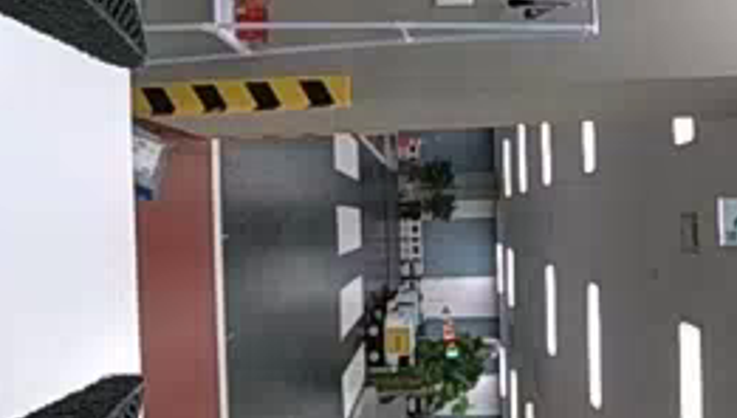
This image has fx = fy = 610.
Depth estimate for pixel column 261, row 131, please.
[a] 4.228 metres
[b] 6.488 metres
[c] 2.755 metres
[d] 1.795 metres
[c] 2.755 metres
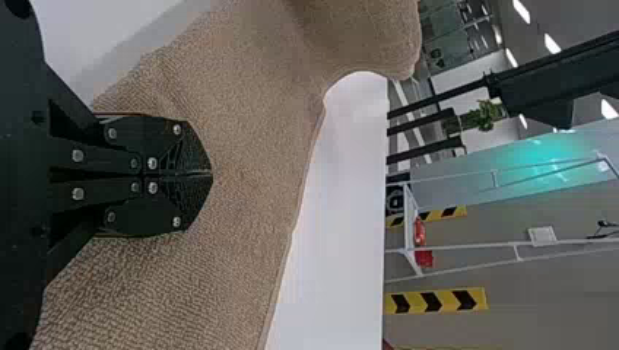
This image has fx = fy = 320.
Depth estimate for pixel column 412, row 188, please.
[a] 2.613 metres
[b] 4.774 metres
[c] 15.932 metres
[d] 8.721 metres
[a] 2.613 metres
